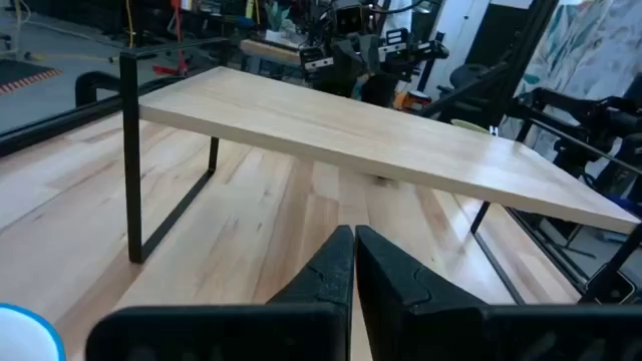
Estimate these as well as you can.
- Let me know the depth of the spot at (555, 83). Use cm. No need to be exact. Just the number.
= 305
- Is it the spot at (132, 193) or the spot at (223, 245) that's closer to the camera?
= spot at (132, 193)
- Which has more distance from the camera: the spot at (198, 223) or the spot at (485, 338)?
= spot at (198, 223)
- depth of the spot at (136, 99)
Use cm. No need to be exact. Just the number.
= 24
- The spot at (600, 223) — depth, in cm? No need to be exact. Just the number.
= 28
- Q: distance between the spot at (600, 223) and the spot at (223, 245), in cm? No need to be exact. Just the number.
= 37
